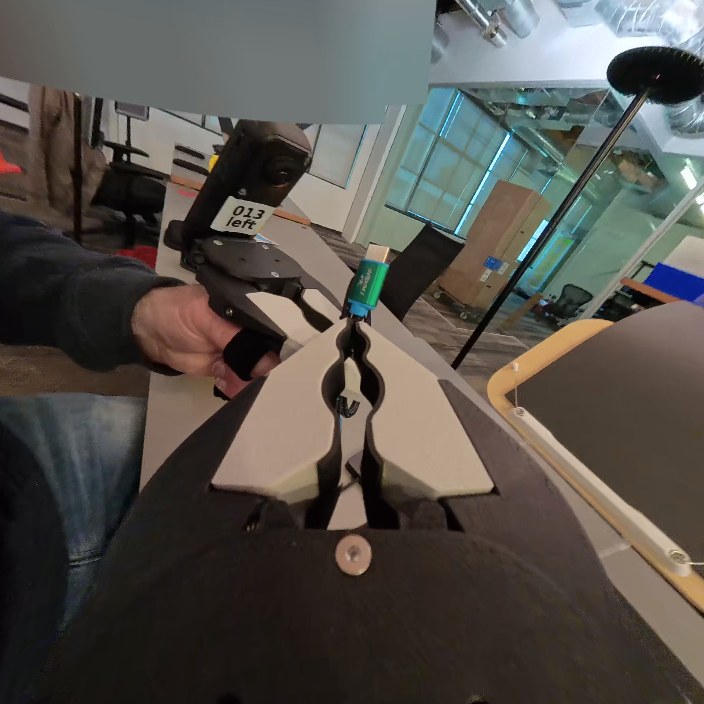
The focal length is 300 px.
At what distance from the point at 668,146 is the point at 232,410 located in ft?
15.952

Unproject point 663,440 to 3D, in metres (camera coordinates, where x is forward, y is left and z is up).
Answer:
(0.354, -0.373, -0.106)

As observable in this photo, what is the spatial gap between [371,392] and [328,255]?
144.0 cm

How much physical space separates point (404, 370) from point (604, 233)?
5.939 m

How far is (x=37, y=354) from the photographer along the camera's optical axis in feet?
3.903

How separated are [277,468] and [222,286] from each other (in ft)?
0.446

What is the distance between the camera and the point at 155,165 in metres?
3.806

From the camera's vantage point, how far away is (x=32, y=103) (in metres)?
1.355

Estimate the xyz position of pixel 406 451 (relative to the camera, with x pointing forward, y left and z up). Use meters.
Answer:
(0.072, -0.013, -0.024)

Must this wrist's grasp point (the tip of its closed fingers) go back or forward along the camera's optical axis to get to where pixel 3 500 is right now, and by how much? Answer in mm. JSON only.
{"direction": "forward", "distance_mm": 101}

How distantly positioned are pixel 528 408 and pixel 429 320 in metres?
3.117

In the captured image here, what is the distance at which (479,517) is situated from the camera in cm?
5.9

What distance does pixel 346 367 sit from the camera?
16.6cm

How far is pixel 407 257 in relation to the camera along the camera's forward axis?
153.4cm

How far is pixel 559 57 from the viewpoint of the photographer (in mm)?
2707

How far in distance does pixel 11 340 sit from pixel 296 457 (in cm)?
35.0

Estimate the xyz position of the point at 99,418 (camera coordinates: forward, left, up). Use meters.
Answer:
(0.380, 0.326, -0.085)

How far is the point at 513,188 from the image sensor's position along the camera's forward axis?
3.449m

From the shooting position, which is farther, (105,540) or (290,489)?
(105,540)

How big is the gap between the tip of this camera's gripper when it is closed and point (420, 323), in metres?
3.201

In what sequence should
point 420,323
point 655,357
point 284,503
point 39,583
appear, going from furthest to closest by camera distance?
1. point 420,323
2. point 655,357
3. point 39,583
4. point 284,503

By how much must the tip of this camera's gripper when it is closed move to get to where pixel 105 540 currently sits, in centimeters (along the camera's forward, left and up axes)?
(15.2, 25.5, -20.9)

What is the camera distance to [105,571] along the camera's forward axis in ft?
0.166

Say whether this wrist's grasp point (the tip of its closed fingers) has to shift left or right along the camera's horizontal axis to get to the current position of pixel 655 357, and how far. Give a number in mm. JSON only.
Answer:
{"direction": "right", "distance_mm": 429}

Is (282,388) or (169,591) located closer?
(169,591)

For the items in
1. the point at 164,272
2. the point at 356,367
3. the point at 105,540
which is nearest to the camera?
the point at 356,367

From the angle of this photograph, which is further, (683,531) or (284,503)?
(683,531)
